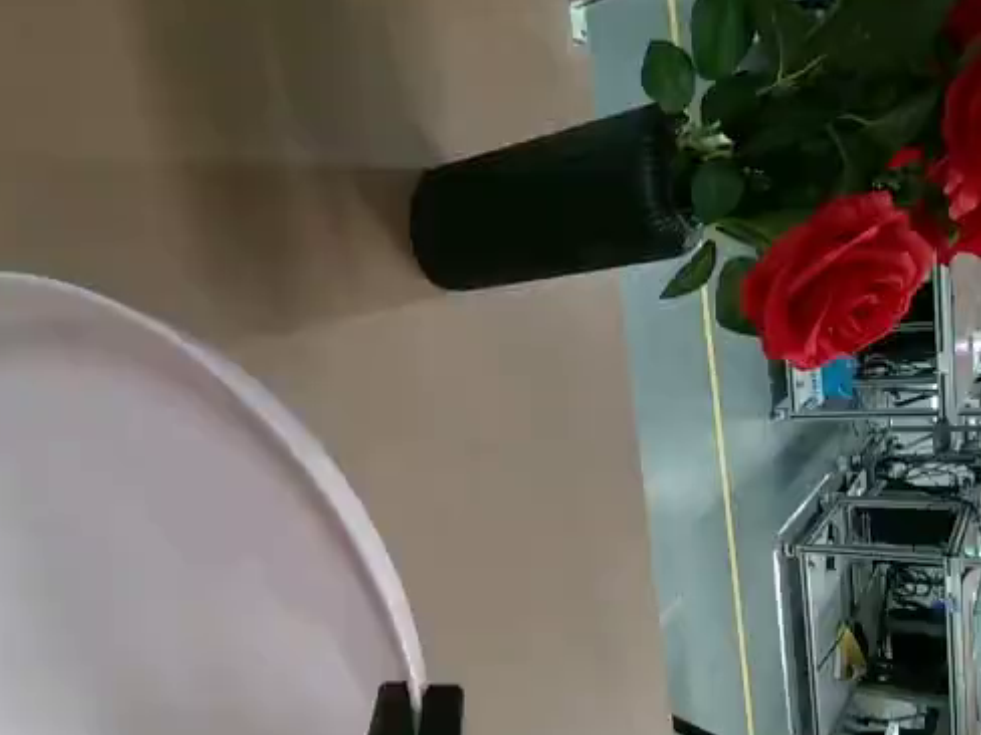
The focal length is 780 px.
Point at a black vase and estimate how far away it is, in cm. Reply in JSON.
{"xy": [575, 199], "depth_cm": 48.6}
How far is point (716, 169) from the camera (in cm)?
46.2
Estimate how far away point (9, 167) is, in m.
0.355
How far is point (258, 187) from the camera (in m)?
0.463
